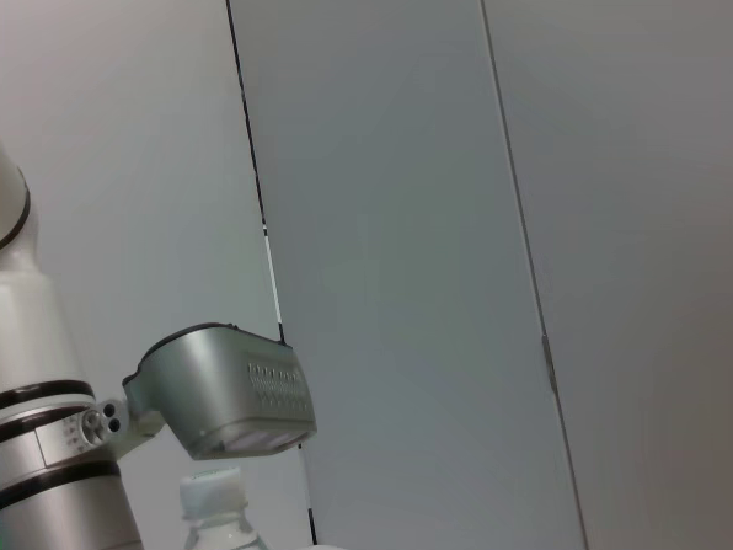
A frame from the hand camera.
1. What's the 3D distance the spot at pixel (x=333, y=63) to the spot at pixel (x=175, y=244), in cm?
27.8
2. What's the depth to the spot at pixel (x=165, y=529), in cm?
82.9
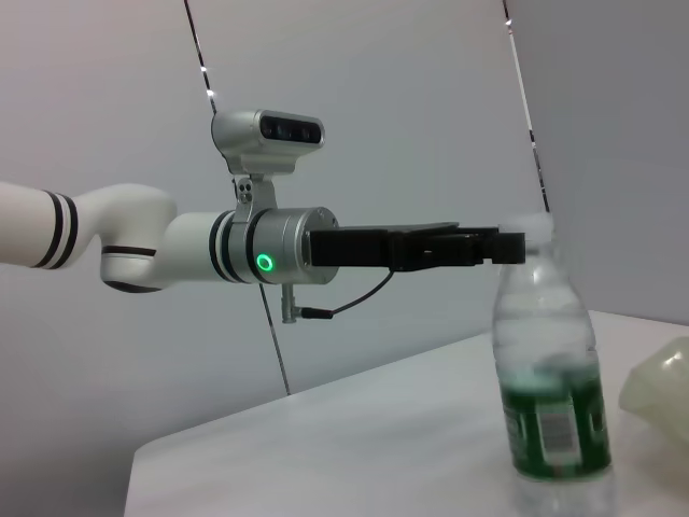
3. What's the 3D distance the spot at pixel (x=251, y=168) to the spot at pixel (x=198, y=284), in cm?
35.7
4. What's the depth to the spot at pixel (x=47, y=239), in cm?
47.5
